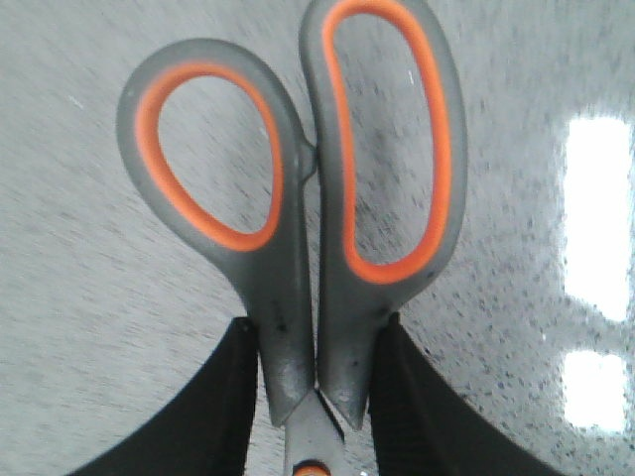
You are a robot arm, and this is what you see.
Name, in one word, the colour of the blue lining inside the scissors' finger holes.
Orange

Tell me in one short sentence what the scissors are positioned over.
The scissors are over a grey speckled surface.

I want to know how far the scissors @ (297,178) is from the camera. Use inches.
4.1 inches

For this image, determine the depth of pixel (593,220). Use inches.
8.4 inches

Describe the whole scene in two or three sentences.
A pair of scissors with grey handles and orange inner rings is seen close up over a grey speckled surface. Dark gripper fingers reach in from the bottom of the view, on either side of the scissors. Bright reflections shine on the surface at the right.

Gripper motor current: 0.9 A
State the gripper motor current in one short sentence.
The gripper motor current is 0.9 A.

